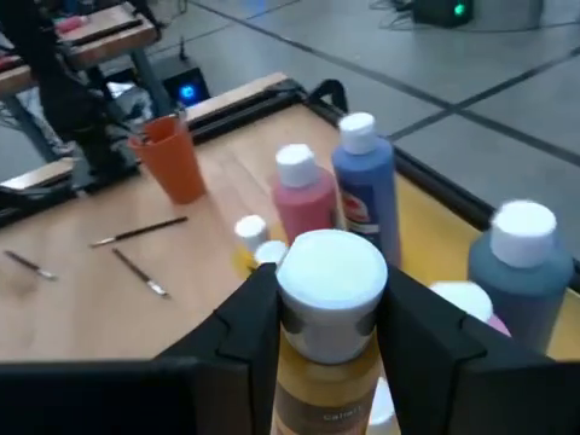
**please estimate depth for the small yellow paint bottle at (330, 317)
Report lengths in m. Just the number.**
0.09

**How much farther off is the point at (386, 35) than the point at (401, 129) (m)? Just the number.**
1.21

**How far do you reckon the point at (401, 129) is from the small yellow paint bottle at (330, 317) (m)? Just the number.**
2.24

**Work out how far the point at (418, 103) is from the point at (215, 219). Report lengths in m. Just the number.**
2.15

**farther from camera: the point at (573, 76) or the point at (215, 219)?**
point at (573, 76)

**Given the point at (134, 58) and the point at (428, 111), return the one closer to the camera.**
point at (134, 58)

**Looking at this photo, what's the depth of the point at (418, 103) (m)? Just the number.**
2.36

